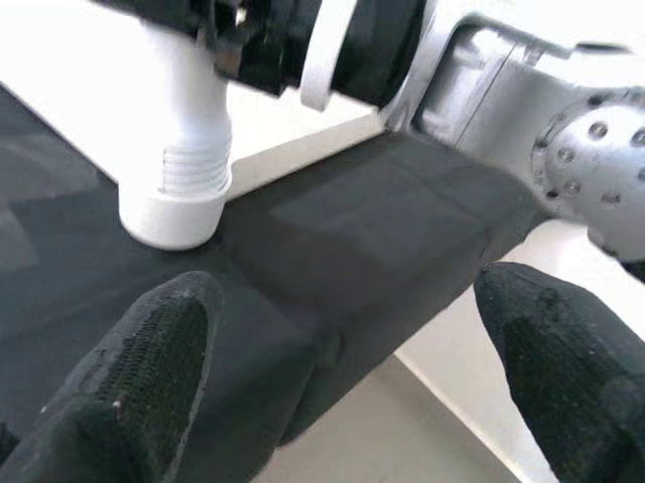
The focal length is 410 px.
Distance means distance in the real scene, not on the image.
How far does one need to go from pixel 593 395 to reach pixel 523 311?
0.020 meters

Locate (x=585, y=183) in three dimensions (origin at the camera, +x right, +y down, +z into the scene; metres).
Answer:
(0.094, -0.020, 0.149)

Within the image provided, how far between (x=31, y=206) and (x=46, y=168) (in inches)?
1.41

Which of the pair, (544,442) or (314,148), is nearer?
(544,442)

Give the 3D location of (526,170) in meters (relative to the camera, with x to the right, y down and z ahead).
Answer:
(0.077, -0.026, 0.158)

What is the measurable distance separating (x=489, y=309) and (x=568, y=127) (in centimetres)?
9.0

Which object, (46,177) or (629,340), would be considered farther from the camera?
(46,177)

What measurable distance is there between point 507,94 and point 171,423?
14.0 centimetres

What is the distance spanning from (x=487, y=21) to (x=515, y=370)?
113mm

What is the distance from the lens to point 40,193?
226 mm

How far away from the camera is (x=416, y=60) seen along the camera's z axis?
14.2 cm

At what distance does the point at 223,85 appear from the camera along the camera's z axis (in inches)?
7.29

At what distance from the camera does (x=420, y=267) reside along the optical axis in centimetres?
30.4

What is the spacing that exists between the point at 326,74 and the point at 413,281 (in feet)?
0.605

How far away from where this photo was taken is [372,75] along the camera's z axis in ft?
0.467

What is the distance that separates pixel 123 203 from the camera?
221 mm

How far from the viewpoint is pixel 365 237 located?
299 millimetres

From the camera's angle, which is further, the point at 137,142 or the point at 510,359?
the point at 137,142

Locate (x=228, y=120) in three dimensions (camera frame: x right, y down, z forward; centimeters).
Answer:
(-4.9, -5.9, 20.5)

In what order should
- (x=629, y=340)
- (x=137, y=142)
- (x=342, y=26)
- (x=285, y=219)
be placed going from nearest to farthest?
(x=629, y=340) → (x=342, y=26) → (x=137, y=142) → (x=285, y=219)

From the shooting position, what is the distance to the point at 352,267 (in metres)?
0.274

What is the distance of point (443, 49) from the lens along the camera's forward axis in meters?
0.140

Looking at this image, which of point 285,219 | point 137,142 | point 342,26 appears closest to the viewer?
point 342,26
